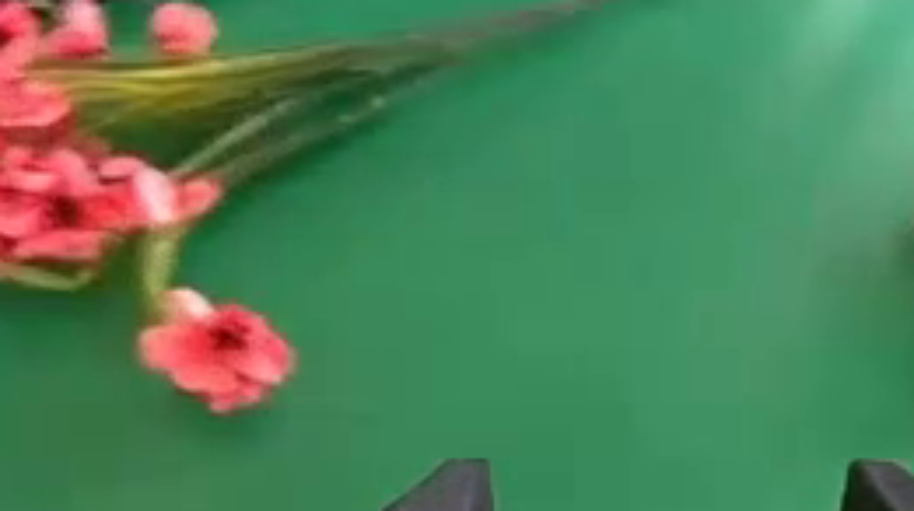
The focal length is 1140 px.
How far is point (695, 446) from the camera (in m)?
0.39
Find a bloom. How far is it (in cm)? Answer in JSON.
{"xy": [211, 344], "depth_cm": 33.0}
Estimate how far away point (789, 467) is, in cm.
39.0
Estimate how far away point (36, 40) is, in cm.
37.0
